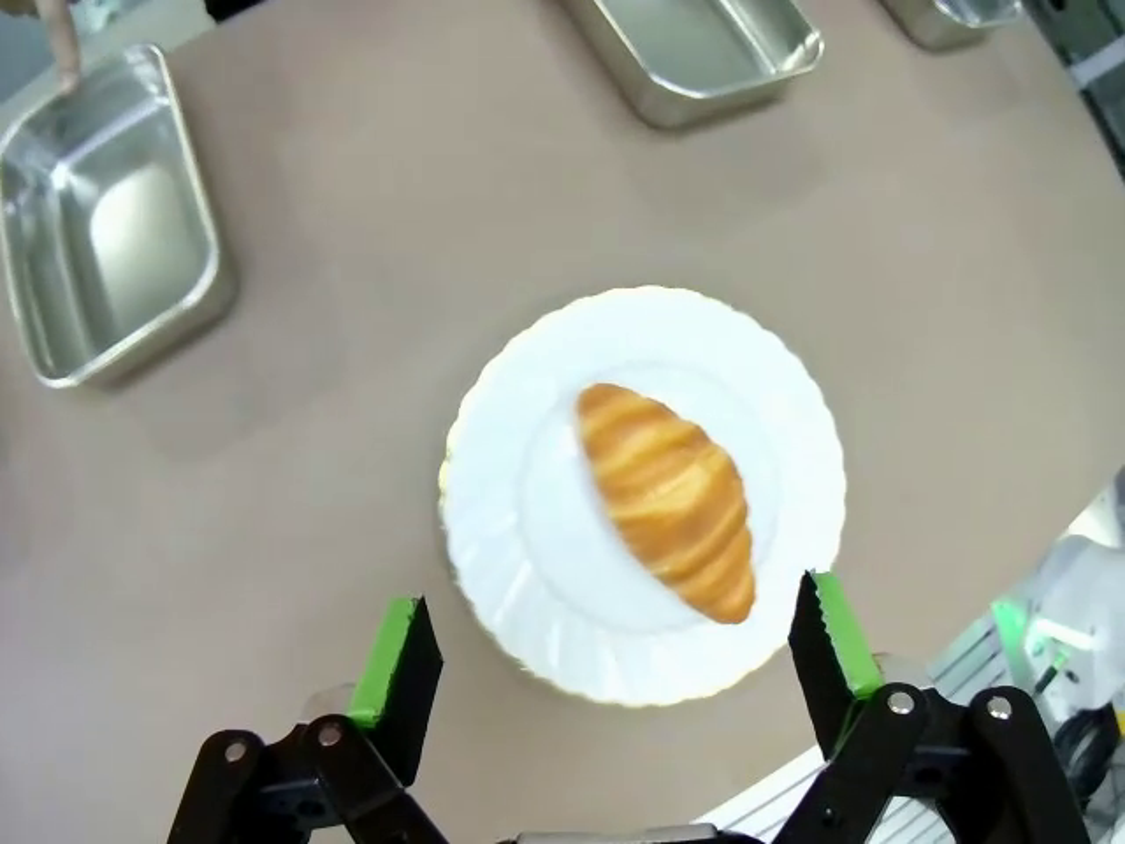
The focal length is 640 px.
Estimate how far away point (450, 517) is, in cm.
31.5
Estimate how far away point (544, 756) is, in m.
0.330
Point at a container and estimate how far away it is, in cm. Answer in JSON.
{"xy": [686, 60], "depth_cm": 35.7}
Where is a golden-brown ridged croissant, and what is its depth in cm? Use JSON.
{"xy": [670, 487], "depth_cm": 29.9}
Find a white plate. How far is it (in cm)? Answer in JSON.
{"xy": [549, 575], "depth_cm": 32.6}
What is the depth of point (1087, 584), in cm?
48.4
